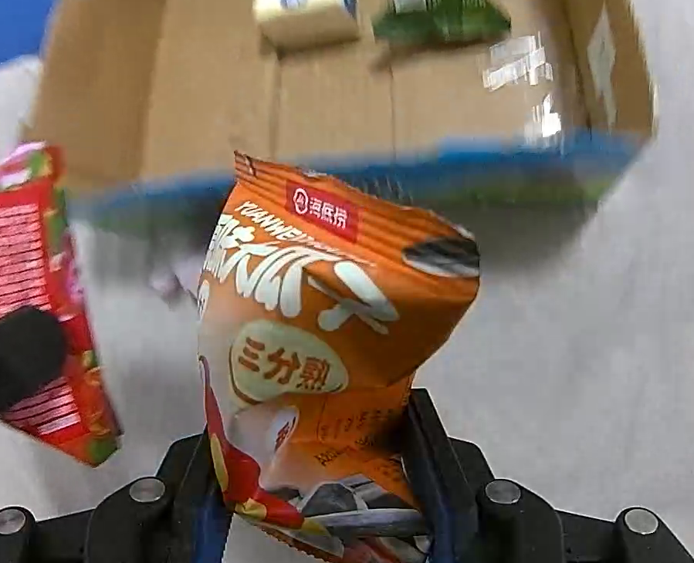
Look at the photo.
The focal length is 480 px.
How much distance separates the camera from the puffy orange foil snack bag near (326,342)? Write numbers in words. eight centimetres
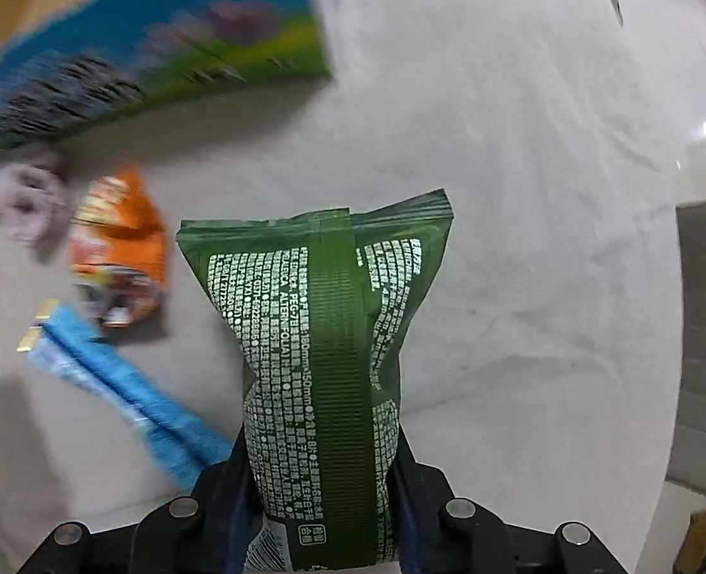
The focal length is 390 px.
How much distance separates the camera from the spot at pixel (277,273)? Write numbers in words. eight centimetres
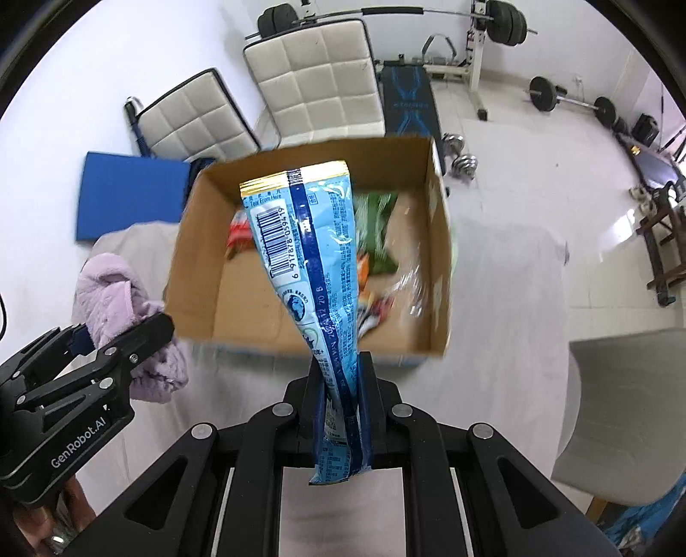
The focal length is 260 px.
How much distance separates the camera from the spot at pixel (390,160)? Write numbers in words. thirty-one centimetres
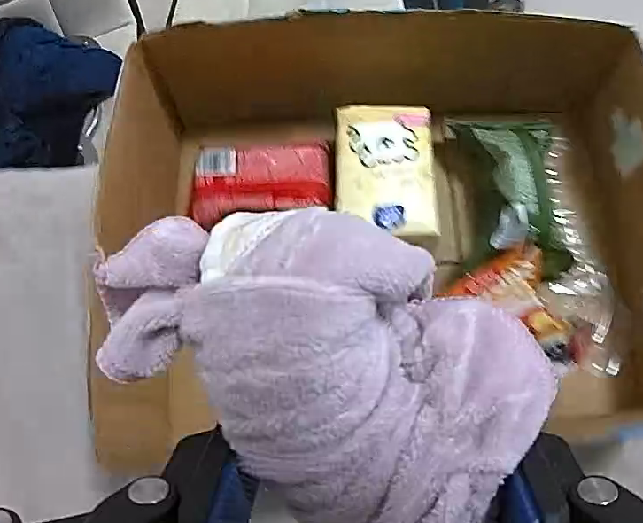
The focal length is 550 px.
How much distance separates the camera from the spot at pixel (569,378)? Write numbers in words. thirty-three centimetres
